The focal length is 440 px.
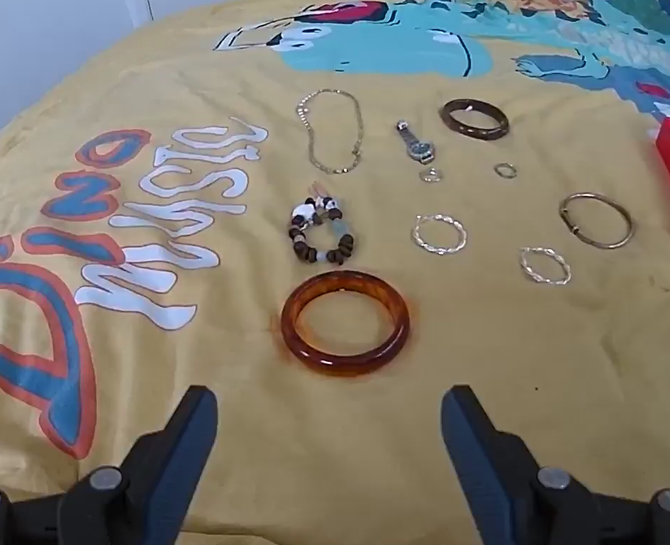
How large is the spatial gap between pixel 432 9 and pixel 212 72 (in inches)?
18.65

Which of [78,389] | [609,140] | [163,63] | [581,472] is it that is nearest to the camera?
[581,472]

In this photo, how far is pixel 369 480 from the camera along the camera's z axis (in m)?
0.189

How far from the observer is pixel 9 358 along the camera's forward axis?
24.5cm

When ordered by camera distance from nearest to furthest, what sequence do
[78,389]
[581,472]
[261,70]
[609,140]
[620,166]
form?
[581,472] → [78,389] → [620,166] → [609,140] → [261,70]

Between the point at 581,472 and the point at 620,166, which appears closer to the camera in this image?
the point at 581,472

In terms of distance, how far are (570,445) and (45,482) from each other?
28.4 centimetres

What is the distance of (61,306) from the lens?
277mm

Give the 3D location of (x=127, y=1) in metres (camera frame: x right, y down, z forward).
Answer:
(-1.144, -1.513, 1.879)

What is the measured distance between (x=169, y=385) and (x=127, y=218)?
177 mm

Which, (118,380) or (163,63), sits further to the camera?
(163,63)

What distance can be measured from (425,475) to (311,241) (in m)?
0.183

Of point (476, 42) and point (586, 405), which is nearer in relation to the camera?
point (586, 405)

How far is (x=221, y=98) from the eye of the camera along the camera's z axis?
50.6 cm

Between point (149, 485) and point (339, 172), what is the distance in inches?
13.36

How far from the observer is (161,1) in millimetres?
1885

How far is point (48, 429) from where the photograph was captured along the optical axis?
21.0cm

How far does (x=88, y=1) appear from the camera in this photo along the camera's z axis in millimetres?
1584

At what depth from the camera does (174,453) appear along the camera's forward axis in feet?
0.269

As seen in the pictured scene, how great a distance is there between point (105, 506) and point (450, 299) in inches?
9.30

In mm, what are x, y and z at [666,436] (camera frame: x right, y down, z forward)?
(191, 93, 183)

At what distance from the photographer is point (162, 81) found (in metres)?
0.587

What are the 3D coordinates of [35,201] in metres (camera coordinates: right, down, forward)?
(-0.333, -0.081, 0.398)
